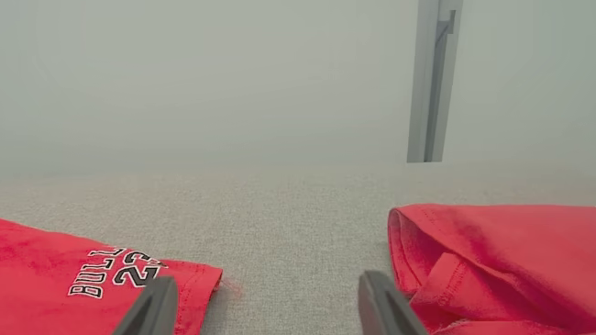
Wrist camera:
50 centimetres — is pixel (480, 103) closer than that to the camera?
no
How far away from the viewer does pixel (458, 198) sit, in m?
0.447 metres
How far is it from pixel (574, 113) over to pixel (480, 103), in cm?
16.5 centimetres
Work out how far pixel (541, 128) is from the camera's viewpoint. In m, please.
0.854 metres
